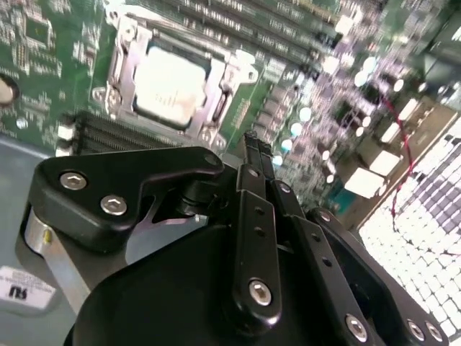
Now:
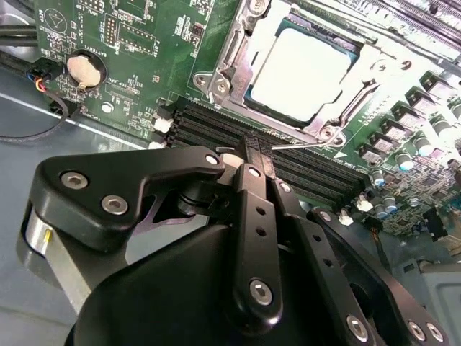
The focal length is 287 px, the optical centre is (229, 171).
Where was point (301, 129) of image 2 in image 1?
[184, 132]
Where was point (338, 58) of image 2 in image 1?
[196, 70]
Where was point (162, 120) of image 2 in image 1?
[64, 127]
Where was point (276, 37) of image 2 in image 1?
[147, 54]
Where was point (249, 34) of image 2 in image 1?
[126, 54]
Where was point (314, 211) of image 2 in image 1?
on the gripper
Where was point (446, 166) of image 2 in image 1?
[312, 162]
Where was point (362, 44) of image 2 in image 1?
[210, 58]
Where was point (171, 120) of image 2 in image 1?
[72, 128]
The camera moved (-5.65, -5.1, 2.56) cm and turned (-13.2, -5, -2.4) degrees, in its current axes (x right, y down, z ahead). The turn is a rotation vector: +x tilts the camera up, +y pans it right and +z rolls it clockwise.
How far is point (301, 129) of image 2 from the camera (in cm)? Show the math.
Same point in image 1: (184, 132)
Lens distortion: small
Corrected for the turn = (184, 132) rotated by (13.2, 5, 2.4) degrees = (211, 60)
Parallax in x = 211 - 301 = -90 px
Pixels from centre = 211 - 229 = -18 px
Depth = (focal length * move right - pixels from centre * move ahead) / parallax = (287 * (-5.65) - (-18) * 2.56) / (-90) = (-1621.55 - (-46.08)) / (-90) = -1575.47 / (-90) = 17.5 cm
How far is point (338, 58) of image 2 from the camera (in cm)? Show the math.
Same point in image 1: (196, 70)
Lens distortion: small
Corrected for the turn = (196, 70) rotated by (13.2, 5, 2.4) degrees = (225, -13)
Parallax in x = 225 - 338 = -113 px
Pixels from centre = 225 - 229 = -4 px
Depth = (focal length * move right - pixels from centre * move ahead) / parallax = (287 * (-5.65) - (-4) * 2.56) / (-113) = (-1621.55 - (-10.24)) / (-113) = -1611.31 / (-113) = 14.3 cm
